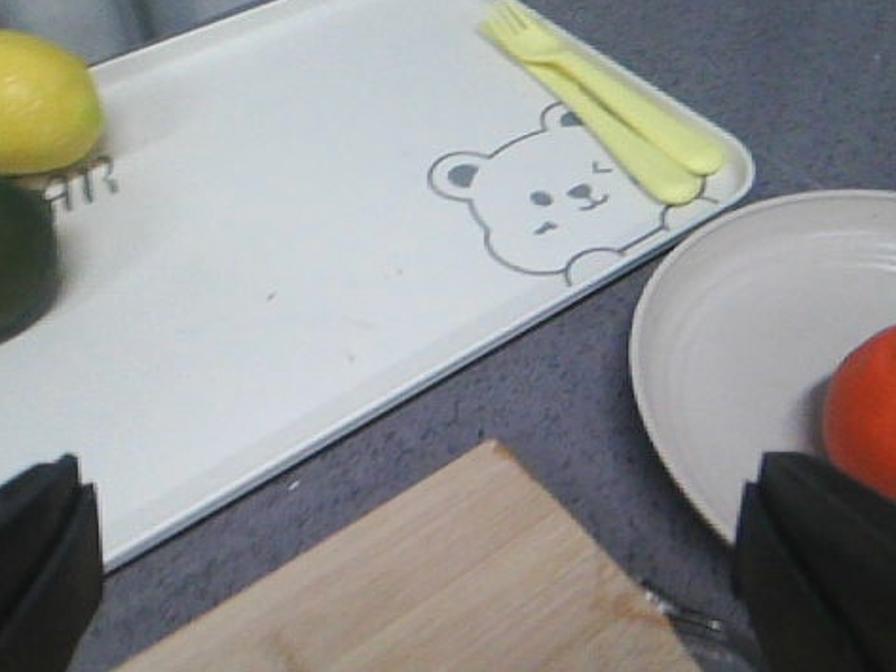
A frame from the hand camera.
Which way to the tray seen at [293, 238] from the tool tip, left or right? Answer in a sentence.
It's left for the tray seen at [293, 238].
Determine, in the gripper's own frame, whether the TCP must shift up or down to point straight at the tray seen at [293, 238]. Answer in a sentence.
Move the gripper down.
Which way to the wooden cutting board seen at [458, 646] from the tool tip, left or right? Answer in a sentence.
It's right for the wooden cutting board.
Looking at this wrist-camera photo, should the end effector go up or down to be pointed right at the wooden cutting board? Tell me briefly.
Direction: down.
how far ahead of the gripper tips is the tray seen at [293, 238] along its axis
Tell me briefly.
Roughly 28.9 cm.
